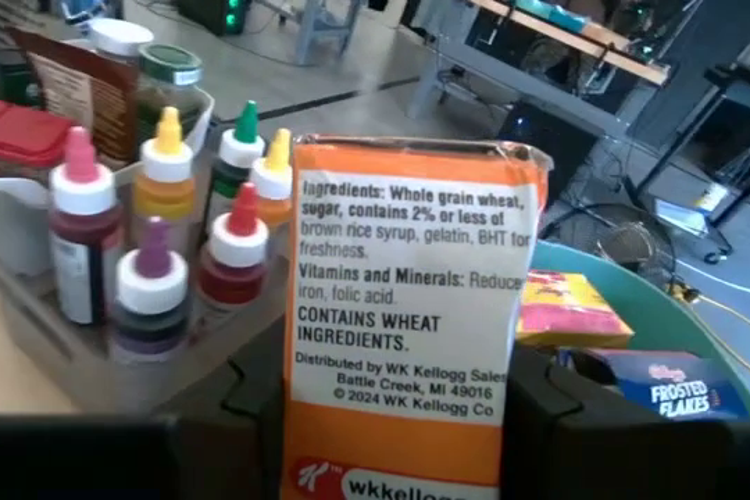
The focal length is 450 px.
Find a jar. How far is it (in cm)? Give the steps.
Location: (120, 36)
Opposite edges: (90, 30), (139, 46)
Span in the image = √((139 - 90)² + (46 - 30)²) = 52 px
Real span ≈ 3.6 cm
Distance = focal length · real span / span in the image = 450 · 3.6 / 52 = 31.2 cm
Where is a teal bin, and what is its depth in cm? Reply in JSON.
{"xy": [663, 321], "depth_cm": 23.9}
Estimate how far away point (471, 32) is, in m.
2.836
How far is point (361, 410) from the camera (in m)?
0.070
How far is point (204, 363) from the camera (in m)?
0.205
